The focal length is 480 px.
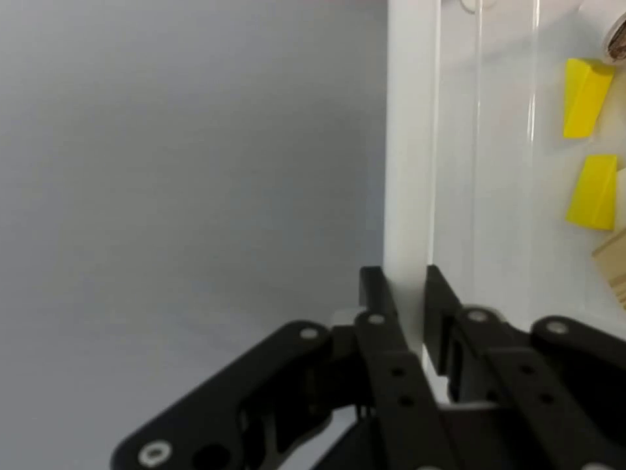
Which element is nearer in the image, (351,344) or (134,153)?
(351,344)

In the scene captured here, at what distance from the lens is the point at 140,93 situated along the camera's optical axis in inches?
19.65

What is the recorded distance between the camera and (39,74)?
18.47 inches

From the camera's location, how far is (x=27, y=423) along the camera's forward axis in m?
0.53

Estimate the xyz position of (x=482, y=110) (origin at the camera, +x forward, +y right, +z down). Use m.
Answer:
(0.536, 0.190, -0.139)

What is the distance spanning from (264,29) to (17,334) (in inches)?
16.51

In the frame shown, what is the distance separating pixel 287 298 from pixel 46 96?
0.34m

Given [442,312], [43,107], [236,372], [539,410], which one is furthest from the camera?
[43,107]

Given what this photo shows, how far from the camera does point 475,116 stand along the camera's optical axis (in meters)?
0.55

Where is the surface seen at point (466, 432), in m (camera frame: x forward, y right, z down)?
(0.088, 0.028, 0.037)

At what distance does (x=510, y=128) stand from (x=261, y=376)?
1.561ft

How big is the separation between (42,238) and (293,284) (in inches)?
10.95

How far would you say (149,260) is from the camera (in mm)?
532

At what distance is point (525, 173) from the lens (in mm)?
491

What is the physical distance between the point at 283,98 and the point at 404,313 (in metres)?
0.44

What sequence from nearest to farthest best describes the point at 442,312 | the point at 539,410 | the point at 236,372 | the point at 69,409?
1. the point at 539,410
2. the point at 236,372
3. the point at 442,312
4. the point at 69,409

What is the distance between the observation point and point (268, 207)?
56.5cm

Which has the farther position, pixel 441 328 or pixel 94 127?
pixel 94 127

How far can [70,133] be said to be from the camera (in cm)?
48.6

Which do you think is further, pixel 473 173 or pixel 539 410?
pixel 473 173

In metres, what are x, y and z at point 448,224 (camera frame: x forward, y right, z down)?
(0.604, 0.172, -0.013)

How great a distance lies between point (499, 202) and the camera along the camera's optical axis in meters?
0.53

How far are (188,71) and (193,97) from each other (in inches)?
1.05
